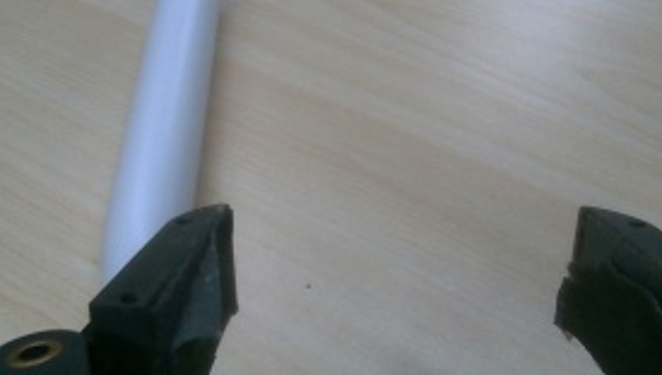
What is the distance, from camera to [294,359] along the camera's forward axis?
0.15 meters

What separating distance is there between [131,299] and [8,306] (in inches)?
4.71

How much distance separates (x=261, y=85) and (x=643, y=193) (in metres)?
0.14

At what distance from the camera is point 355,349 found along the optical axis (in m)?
0.15

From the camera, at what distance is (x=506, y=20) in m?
0.23

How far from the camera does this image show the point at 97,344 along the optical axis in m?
0.07

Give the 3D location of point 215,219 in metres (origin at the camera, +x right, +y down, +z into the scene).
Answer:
(-0.019, 0.005, 0.088)

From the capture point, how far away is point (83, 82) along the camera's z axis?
215 mm

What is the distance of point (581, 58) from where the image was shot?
0.21 meters

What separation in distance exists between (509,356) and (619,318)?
7.1 centimetres

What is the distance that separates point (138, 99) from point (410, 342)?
119 mm

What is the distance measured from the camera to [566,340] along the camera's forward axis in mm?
145

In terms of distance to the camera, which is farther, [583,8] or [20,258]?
[583,8]

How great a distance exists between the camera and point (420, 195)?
0.579ft

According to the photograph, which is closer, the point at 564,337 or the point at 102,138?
the point at 564,337

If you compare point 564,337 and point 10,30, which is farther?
point 10,30

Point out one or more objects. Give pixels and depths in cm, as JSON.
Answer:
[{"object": "stick", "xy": [164, 109], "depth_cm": 17.6}]

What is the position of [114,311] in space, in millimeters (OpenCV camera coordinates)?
(-26, 15, 64)
